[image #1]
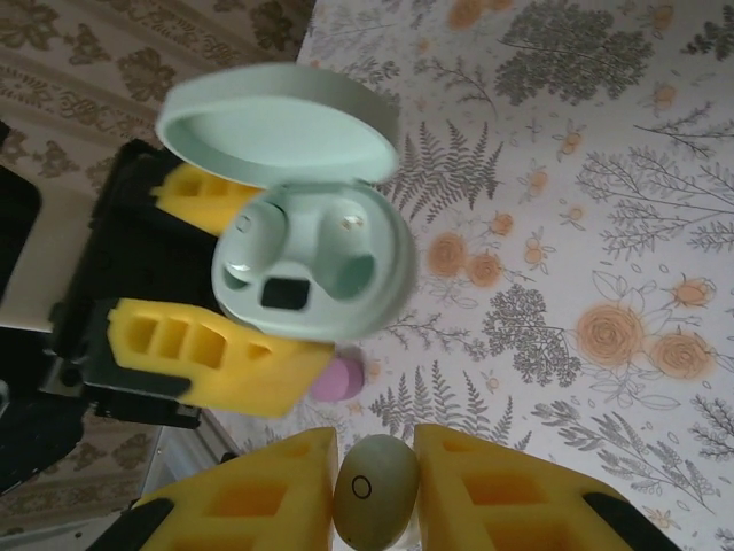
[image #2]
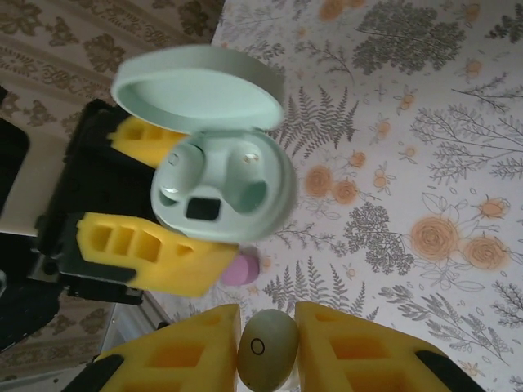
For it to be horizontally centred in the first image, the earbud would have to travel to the right.
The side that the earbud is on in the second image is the left.
